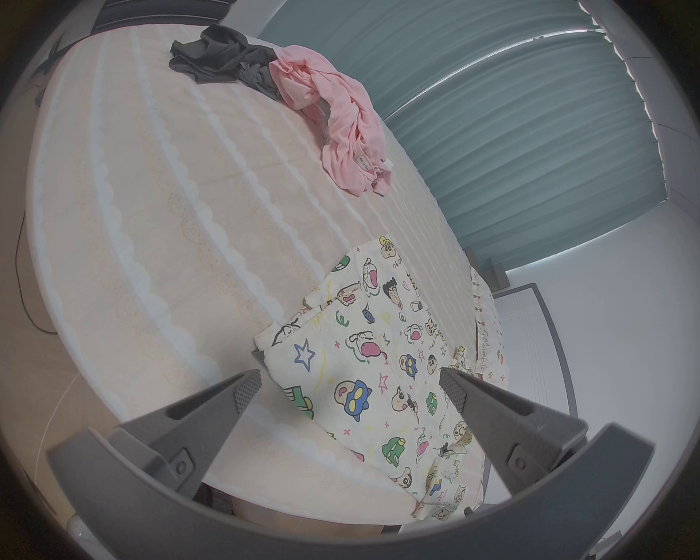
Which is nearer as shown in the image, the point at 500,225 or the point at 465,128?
the point at 465,128

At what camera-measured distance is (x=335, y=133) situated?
11.23 inches

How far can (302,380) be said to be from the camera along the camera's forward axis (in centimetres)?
14.6

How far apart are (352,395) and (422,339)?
0.226m

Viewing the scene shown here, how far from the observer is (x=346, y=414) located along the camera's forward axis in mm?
175

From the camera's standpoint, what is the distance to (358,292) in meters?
0.235

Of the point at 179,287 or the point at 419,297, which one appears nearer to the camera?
the point at 179,287

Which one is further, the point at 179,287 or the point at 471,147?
the point at 471,147

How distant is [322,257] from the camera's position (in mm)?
239

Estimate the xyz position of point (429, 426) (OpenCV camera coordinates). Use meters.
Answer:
(0.153, 0.279, 0.288)

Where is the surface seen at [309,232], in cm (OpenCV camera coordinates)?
(-5.2, -6.1, 23.7)

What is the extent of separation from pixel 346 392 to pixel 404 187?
2.307 ft

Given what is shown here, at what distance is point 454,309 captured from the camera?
608 mm

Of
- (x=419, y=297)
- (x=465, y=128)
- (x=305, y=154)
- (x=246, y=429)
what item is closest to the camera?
(x=246, y=429)

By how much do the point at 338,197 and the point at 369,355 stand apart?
258 millimetres

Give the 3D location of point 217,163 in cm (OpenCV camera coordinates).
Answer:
(-14.9, -13.2, 16.6)

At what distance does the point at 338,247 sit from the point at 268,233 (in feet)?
0.341

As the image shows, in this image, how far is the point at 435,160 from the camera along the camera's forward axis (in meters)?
1.200

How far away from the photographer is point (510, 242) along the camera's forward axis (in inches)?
51.79

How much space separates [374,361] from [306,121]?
0.473 meters

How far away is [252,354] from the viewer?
14.1cm

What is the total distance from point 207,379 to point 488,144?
1.738 m

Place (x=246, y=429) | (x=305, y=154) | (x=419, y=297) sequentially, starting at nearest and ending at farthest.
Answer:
(x=246, y=429) → (x=305, y=154) → (x=419, y=297)
